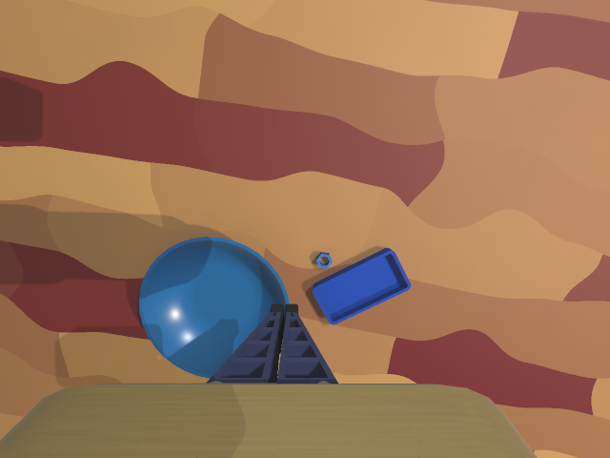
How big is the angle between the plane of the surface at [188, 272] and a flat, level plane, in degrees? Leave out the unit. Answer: 32
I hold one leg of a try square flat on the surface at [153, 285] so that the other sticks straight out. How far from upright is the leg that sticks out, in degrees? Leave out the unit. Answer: 56
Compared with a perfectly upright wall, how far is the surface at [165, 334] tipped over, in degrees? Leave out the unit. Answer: 36
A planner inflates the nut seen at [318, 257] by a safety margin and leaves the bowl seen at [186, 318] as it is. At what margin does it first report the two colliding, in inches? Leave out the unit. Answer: 1.5
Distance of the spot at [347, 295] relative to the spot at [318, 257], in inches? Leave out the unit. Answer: 1.8
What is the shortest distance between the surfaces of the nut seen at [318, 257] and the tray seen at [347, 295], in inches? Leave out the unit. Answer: 0.4
